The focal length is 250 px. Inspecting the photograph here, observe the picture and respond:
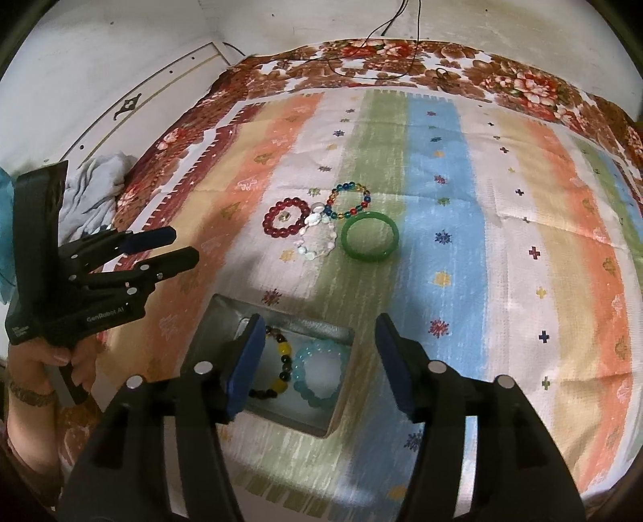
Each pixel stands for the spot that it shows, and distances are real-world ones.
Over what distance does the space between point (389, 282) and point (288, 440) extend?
0.670 ft

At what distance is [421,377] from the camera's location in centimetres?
7.2

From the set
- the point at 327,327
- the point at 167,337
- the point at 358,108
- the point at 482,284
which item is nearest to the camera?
the point at 327,327

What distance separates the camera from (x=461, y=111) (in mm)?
437

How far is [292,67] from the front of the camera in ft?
2.334

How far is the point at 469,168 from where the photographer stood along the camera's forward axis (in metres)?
0.337

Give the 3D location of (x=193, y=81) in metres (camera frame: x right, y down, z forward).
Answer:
(-0.565, -0.785, 0.765)

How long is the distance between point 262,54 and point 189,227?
1.036 m

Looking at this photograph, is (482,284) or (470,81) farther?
(470,81)

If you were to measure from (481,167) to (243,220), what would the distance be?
1.329 ft

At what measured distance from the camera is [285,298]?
28.5cm

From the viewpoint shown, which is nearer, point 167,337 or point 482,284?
point 482,284

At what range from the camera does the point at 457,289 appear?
0.248 meters

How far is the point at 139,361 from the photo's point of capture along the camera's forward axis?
262 mm

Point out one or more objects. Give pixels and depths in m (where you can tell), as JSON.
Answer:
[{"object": "green bangle", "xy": [370, 237]}, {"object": "white bead bracelet", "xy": [316, 237]}, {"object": "red bead bracelet", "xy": [283, 218]}, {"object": "open box", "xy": [225, 321], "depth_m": 0.240}, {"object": "yellow-and-dark bead bracelet", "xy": [286, 360]}, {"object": "multicoloured bead bracelet", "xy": [351, 199]}]

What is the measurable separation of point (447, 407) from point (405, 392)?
0.75 inches

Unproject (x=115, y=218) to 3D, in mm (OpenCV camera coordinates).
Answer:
(-522, -104, 458)

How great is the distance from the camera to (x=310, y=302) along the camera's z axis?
0.914 ft
